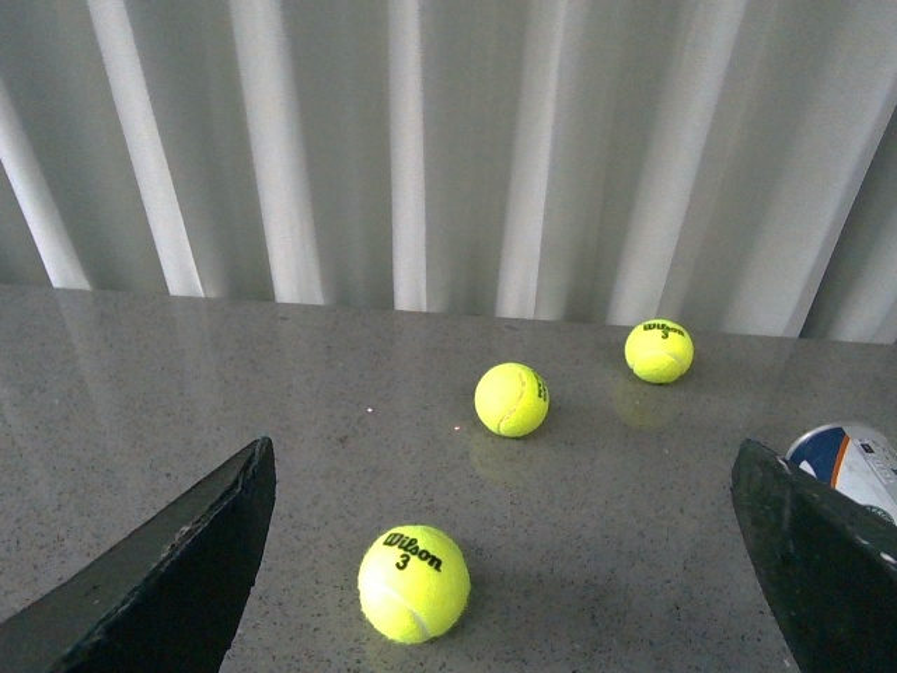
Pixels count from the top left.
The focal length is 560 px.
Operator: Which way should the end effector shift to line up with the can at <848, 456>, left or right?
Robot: Right.
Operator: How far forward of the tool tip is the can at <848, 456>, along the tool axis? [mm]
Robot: About 214 mm.
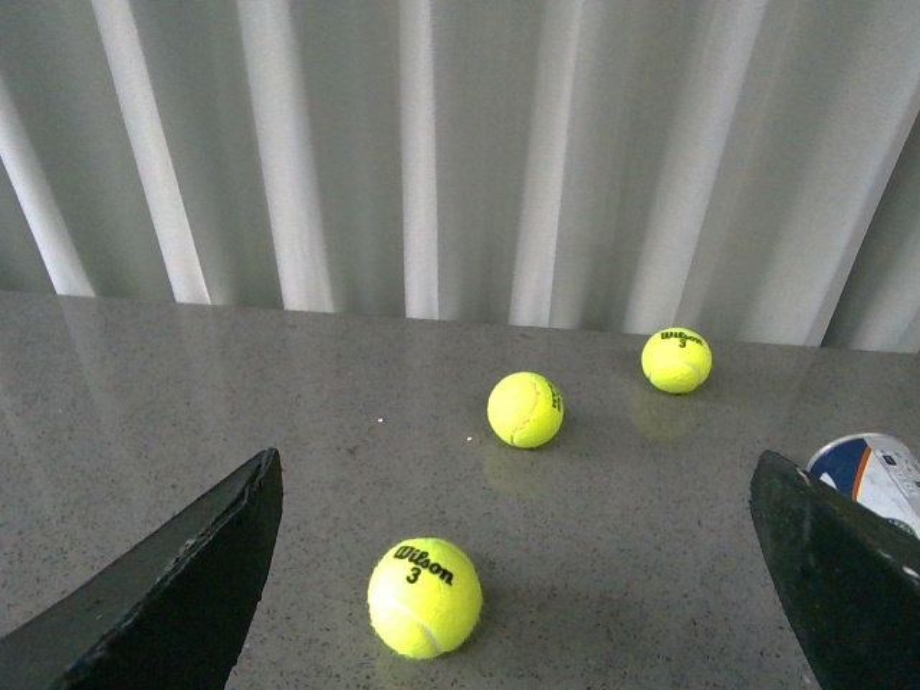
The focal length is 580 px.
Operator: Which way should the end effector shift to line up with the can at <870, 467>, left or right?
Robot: Right.
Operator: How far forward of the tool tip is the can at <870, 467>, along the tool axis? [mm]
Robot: About 219 mm.
